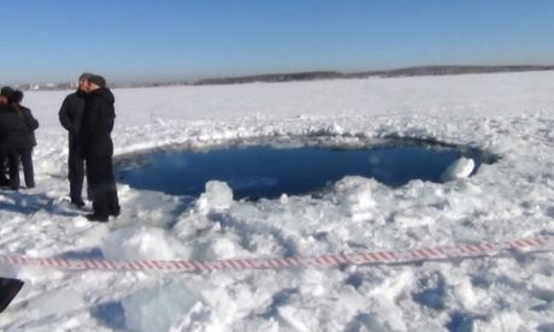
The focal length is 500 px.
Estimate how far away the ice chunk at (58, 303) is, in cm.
336.3
